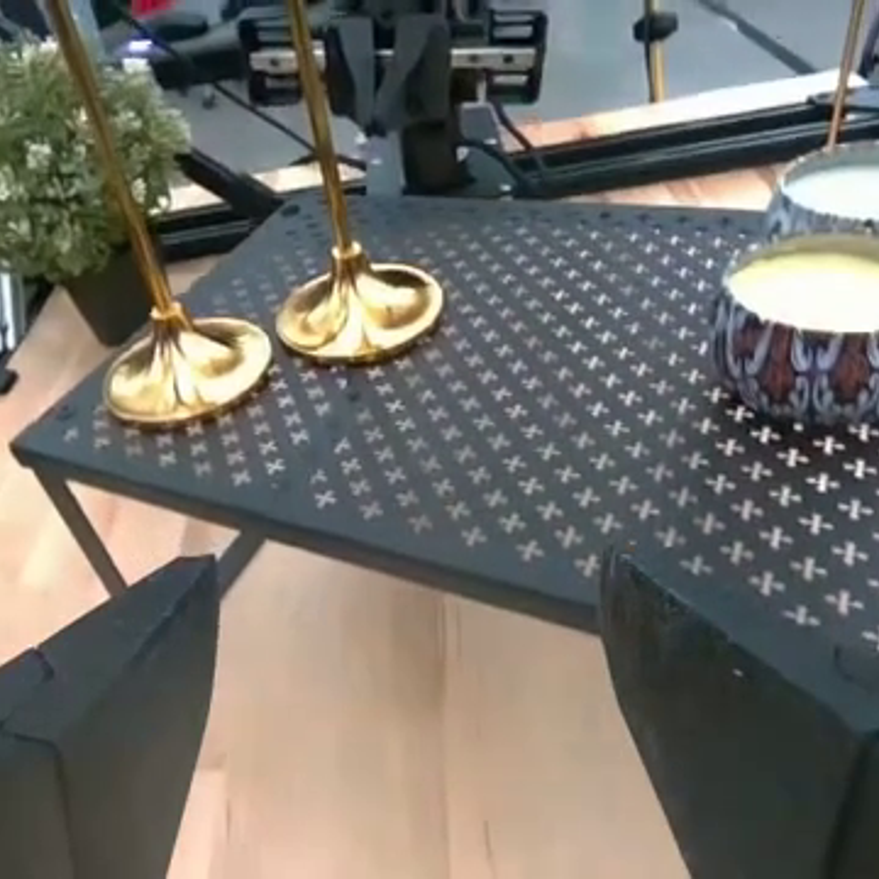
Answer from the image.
(1) how far up or down should you move the gripper, in its own frame, to line up on the cream-wax patterned bowl candle at (x=838, y=316) in centimetres?
Solution: up 1.6 centimeters
(2) Along the gripper's pointing direction, how far is the fingertip plane from the cream-wax patterned bowl candle at (x=838, y=316) in centimetres?
Solution: 10.7 centimeters
(3) How far sideways must you move the gripper to be aligned with the cream-wax patterned bowl candle at (x=838, y=316) in centimetres?
Solution: right 11.9 centimeters
